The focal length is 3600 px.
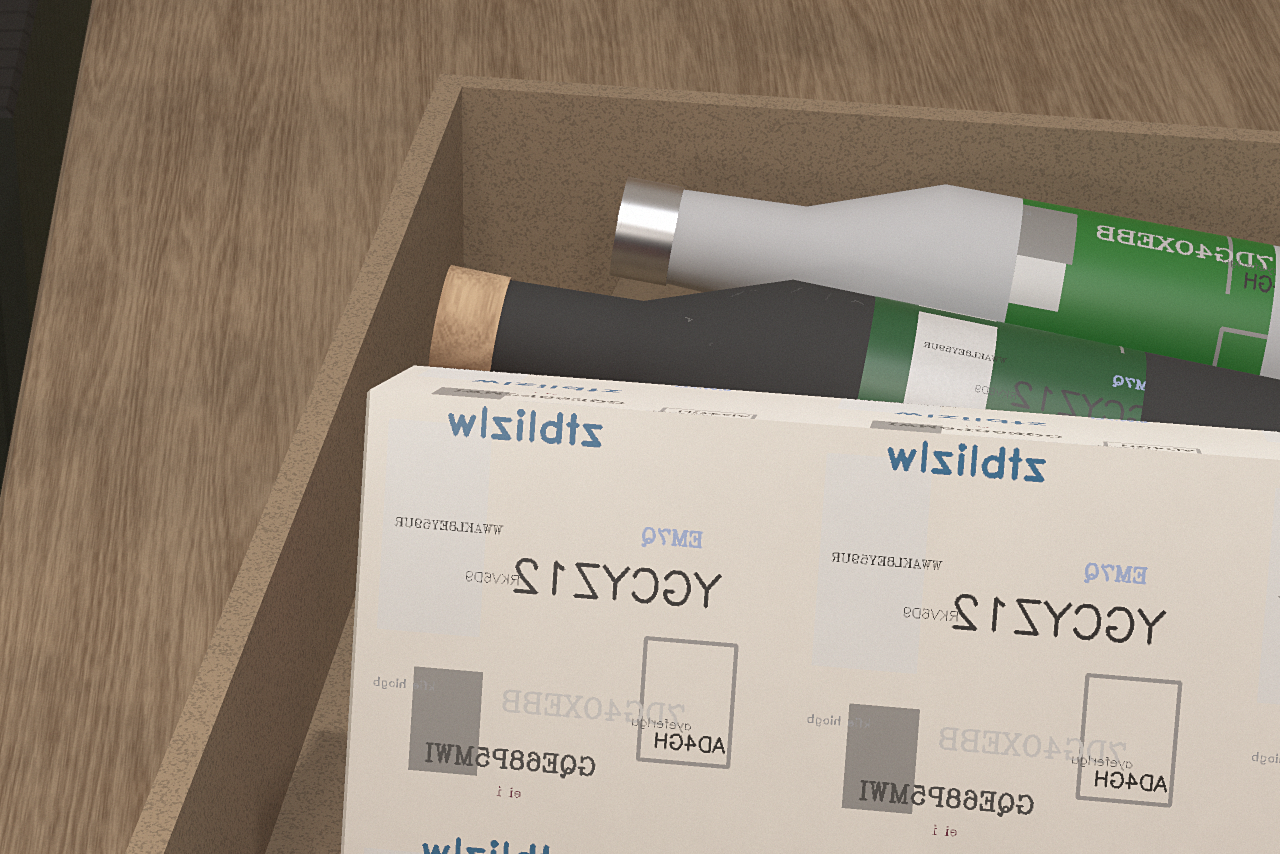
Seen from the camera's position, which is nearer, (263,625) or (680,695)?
(680,695)

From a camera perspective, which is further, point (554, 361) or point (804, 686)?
point (554, 361)

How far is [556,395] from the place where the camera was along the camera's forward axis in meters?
0.766

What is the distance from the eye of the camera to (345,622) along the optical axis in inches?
40.02

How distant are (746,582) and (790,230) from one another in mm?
321

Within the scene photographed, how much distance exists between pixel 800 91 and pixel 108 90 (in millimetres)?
253

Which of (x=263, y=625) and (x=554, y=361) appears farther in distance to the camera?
(x=554, y=361)

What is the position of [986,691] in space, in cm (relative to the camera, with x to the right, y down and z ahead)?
(7.2, 5.5, 74.7)

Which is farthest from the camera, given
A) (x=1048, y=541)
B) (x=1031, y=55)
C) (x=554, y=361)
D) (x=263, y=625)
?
(x=1031, y=55)

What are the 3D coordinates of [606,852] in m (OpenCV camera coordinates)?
(-0.007, 0.090, 0.760)

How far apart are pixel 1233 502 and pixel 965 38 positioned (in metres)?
0.650

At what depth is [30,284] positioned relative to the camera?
6.620 feet

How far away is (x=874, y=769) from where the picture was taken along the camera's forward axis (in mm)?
751

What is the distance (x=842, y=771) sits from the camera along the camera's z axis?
0.752 m

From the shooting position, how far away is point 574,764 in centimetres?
75.8

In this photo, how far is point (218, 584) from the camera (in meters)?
1.039

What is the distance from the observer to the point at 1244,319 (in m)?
1.038

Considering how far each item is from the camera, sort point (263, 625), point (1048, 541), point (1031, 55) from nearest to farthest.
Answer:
1. point (1048, 541)
2. point (263, 625)
3. point (1031, 55)

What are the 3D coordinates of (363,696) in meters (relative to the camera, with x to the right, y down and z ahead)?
(-0.058, 0.057, 0.761)

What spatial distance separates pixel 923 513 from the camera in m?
0.744

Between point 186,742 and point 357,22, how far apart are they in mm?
573

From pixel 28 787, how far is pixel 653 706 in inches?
10.29

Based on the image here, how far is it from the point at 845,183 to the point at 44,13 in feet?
3.466
